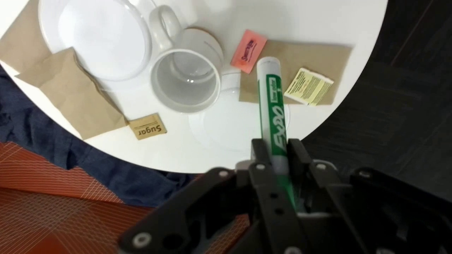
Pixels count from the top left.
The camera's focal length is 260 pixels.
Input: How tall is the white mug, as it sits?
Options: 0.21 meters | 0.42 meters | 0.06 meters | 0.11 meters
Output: 0.11 meters
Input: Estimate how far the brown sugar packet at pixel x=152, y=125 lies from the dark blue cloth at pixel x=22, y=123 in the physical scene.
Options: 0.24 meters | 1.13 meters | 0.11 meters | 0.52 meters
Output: 0.52 meters
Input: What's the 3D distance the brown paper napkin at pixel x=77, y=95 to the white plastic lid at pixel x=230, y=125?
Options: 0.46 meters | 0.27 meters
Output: 0.27 meters
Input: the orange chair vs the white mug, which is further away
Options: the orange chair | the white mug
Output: the orange chair
